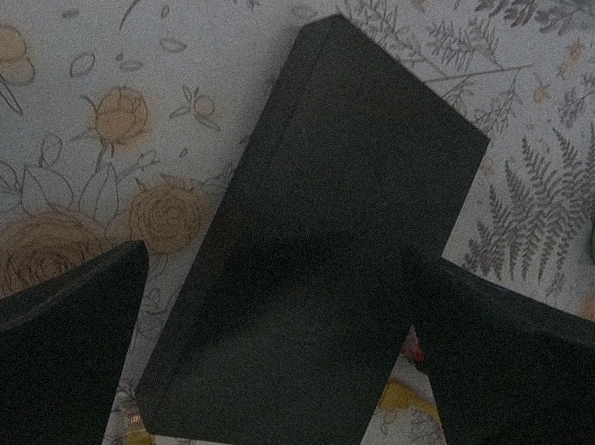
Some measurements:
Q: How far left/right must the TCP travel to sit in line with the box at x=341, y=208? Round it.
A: About 1 in to the right.
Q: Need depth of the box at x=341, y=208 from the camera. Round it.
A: I'd say 7 in.
